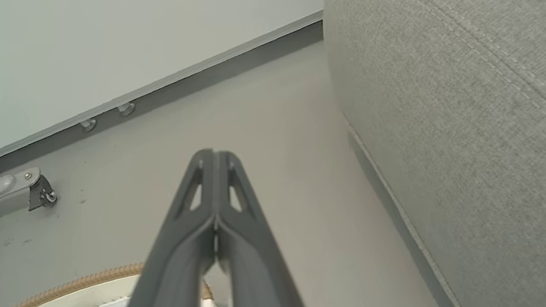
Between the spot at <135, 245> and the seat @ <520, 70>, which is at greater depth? The spot at <135, 245>.
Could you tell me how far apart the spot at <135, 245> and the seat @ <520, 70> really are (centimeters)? 56.0 centimeters.
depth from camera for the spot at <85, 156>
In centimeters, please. 77.2 centimeters.
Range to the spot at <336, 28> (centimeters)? 38.2 centimeters.
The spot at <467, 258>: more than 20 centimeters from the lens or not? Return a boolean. True
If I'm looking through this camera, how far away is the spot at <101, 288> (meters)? 0.420 meters.
